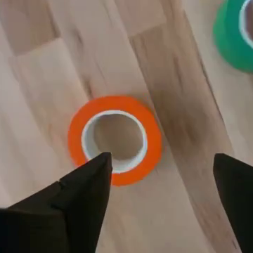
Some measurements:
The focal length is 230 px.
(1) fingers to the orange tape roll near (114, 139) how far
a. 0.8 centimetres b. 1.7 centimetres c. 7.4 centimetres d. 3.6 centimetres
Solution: c
